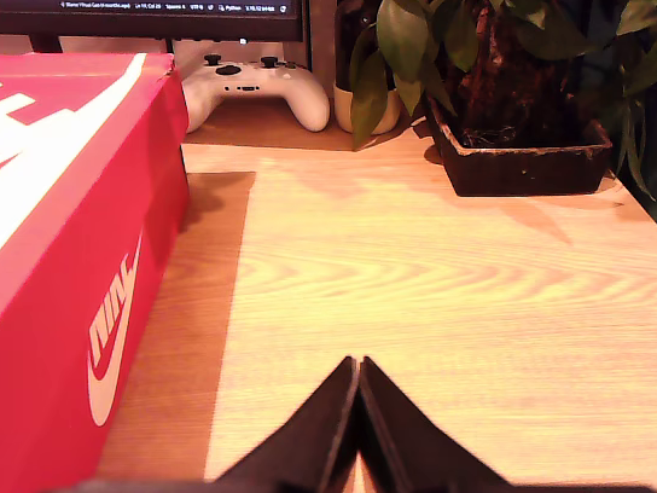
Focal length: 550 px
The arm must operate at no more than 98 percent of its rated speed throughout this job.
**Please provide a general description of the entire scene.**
A wooden table holds a red and white Nike box on the left, with a white game controller behind it near the lower edge of a screen. Leafy plants in containers stand toward the back, and the dark tips of a gripper appear at the bottom. Most of the middle of the table is clear.

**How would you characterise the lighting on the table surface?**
Bright and warm, with some shadows.

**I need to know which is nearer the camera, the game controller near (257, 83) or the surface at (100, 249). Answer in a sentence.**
Between the surface at (100, 249) and the game controller near (257, 83), the nearer to the camera turns out to be the surface at (100, 249).

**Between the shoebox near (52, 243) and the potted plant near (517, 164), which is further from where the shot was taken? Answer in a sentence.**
For the potted plant near (517, 164) versus the shoebox near (52, 243), the deeper object is the potted plant.

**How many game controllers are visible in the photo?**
One game controller.

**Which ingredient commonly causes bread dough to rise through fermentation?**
Yeast.

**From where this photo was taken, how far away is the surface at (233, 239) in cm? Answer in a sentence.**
Looking through the camera, the surface at (233, 239) is about 40.1 cm away.

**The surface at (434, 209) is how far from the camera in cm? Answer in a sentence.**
The z-distance from the camera to the surface at (434, 209) is 42.8 cm.

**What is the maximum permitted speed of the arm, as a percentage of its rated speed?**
The maximum permitted speed is 98 percent of the rated speed.

